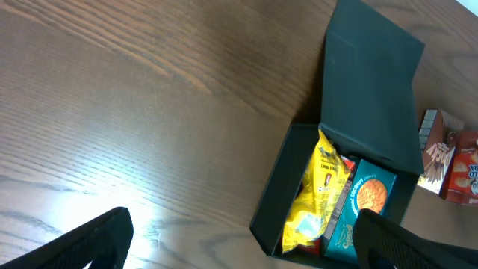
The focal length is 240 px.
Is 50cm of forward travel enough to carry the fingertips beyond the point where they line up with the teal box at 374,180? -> Yep
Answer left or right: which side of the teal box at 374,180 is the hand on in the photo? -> left
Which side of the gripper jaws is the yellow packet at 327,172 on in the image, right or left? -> right
